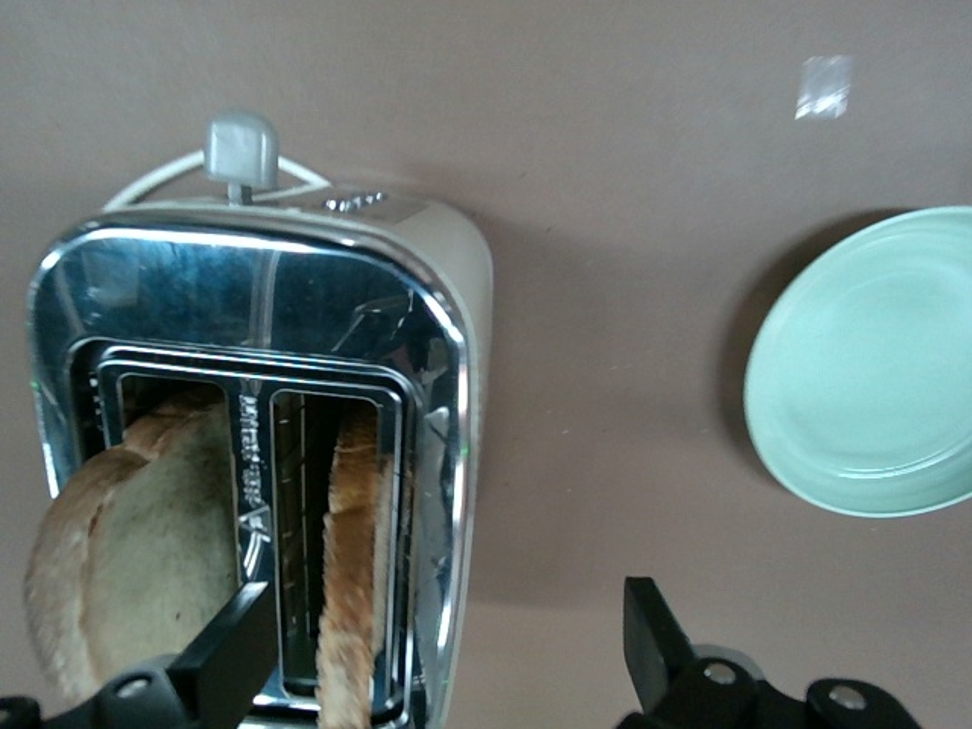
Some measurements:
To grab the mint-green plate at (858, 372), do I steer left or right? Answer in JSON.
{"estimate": "right"}
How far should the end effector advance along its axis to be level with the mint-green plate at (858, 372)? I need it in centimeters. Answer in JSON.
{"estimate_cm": 21.1}
